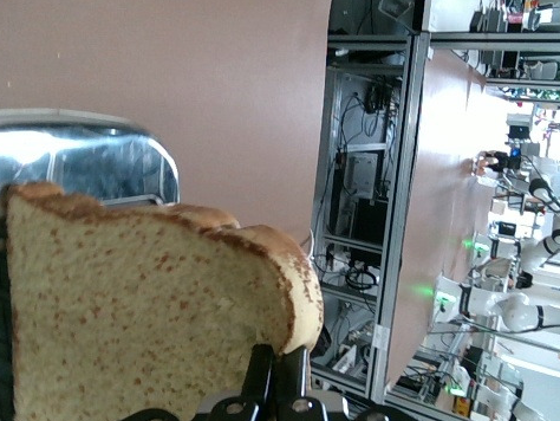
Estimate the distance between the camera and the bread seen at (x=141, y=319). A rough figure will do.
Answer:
approximately 17cm
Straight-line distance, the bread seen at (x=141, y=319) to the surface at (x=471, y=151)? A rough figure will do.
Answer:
approximately 234cm
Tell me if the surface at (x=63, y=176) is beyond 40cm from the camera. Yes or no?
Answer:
no
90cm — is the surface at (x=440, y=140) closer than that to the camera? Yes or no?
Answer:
no
